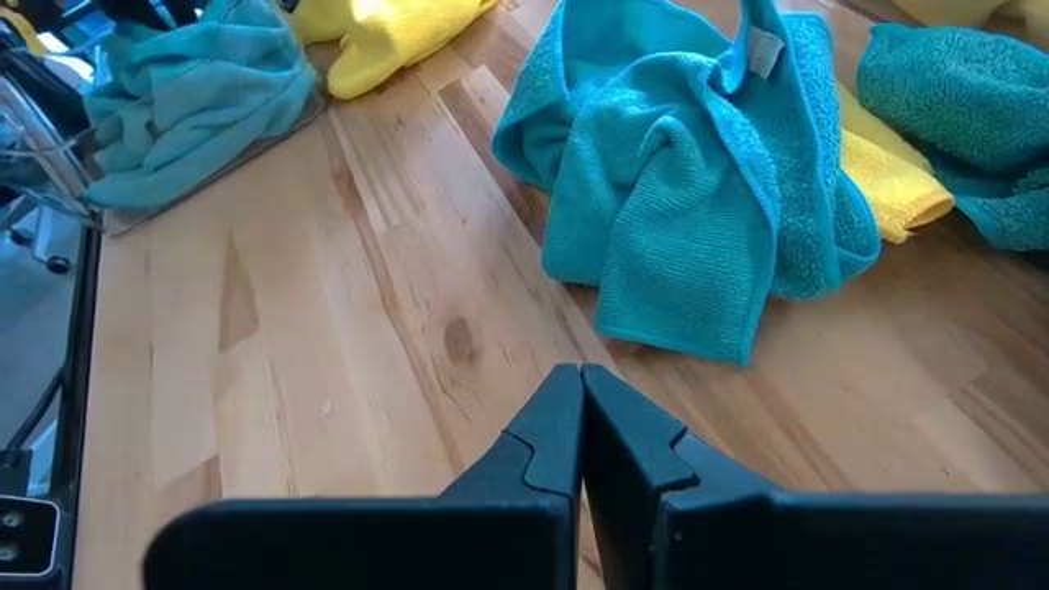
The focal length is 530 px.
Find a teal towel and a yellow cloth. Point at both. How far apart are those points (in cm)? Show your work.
Teal towel: pixel (667, 125), depth ≈ 23.9 cm
Yellow cloth: pixel (887, 166), depth ≈ 23.1 cm
Difference in the image plane ≈ 9.7 cm
Depth difference = 23.9 - 23.1 = 0.8 cm
Total distance = √(difference in the image plane² + depth difference²) = √(9.7² + 0.8²) = 9.7 cm
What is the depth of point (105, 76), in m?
0.388
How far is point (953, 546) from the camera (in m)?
0.035
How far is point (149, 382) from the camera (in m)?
0.351
